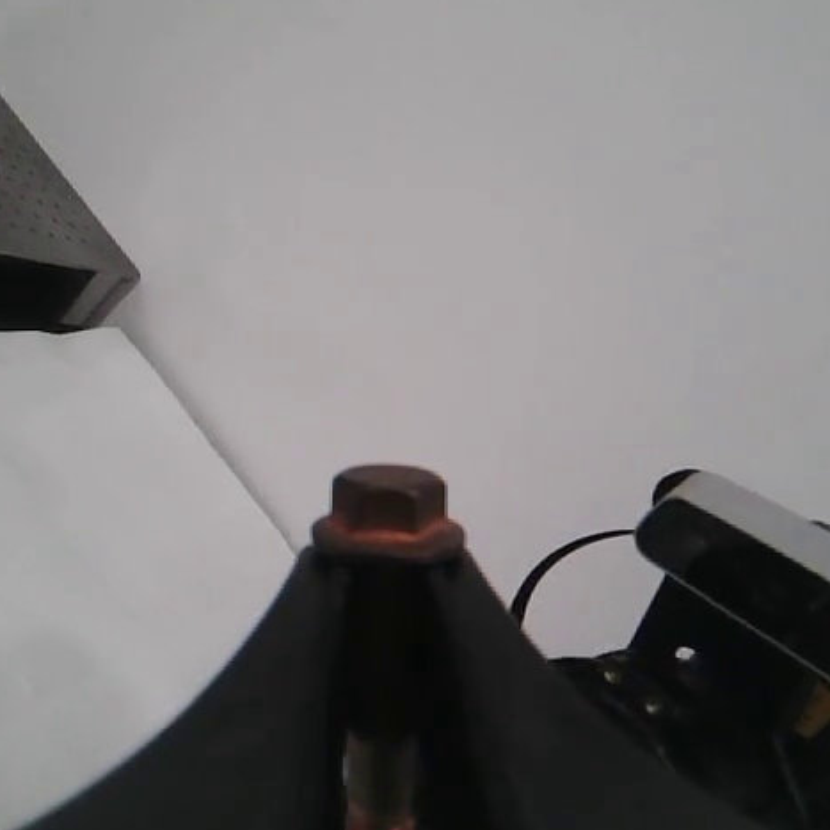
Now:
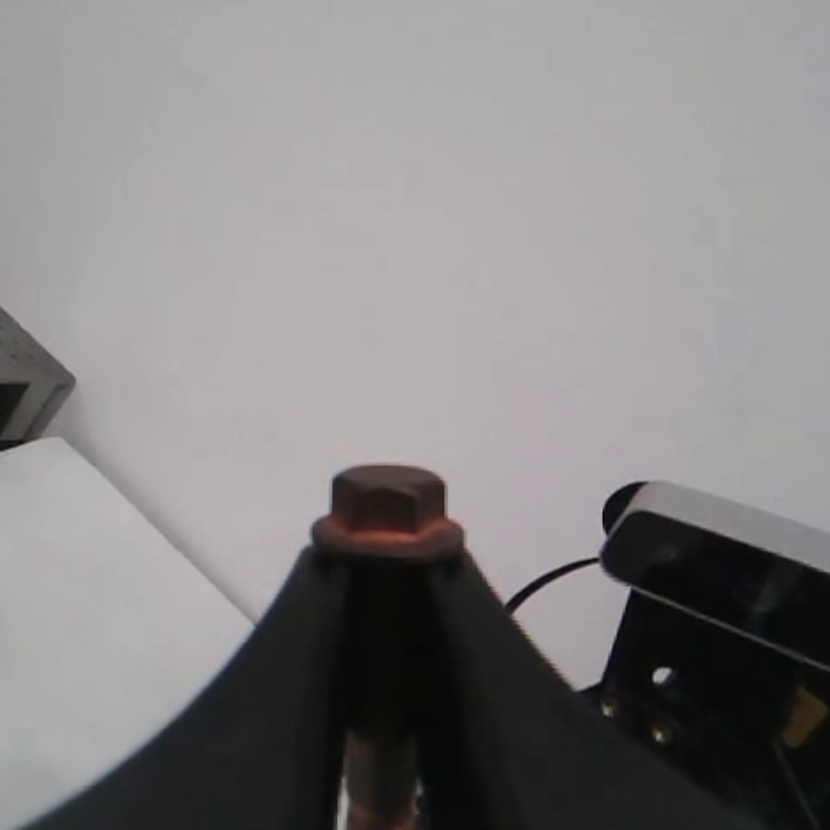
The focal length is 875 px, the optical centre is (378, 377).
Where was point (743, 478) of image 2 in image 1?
[800, 472]
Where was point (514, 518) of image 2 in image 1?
[559, 476]
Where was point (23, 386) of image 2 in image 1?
[91, 273]
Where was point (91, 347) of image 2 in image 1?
[160, 244]
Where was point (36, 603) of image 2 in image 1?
[86, 485]
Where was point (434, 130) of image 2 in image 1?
[542, 72]
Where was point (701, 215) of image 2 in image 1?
[805, 200]
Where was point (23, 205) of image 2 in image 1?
[111, 90]
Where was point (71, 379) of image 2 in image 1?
[136, 274]
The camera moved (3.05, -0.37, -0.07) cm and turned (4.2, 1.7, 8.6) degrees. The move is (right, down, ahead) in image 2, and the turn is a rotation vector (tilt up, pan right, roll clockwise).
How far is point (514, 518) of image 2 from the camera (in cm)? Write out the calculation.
In image 1: (559, 476)
Lens distortion: small
Without the rotation = (559, 476) rotated by (-4.2, -1.7, -8.6) degrees = (551, 514)
Shift in x = 551 - 514 = 37 px
Pixels from centre = 551 - 378 = 173 px
Depth = (focal length * move right - pixels from centre * move ahead) / shift = (875 * 3.05 - 173 * (-0.07)) / 37 = (2668.75 - (-12.11)) / 37 = 2680.86 / 37 = 72.5 cm
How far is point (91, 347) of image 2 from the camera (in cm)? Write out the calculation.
In image 1: (160, 244)
Lens distortion: small
Without the rotation = (160, 244) rotated by (-4.2, -1.7, -8.6) degrees = (121, 344)
Shift in x = 121 - 91 = 30 px
Pixels from centre = 121 - 378 = -257 px
Depth = (focal length * move right - pixels from centre * move ahead) / shift = (875 * 3.05 - (-257) * (-0.07)) / 30 = (2668.75 - 17.99) / 30 = 2650.76 / 30 = 88.4 cm
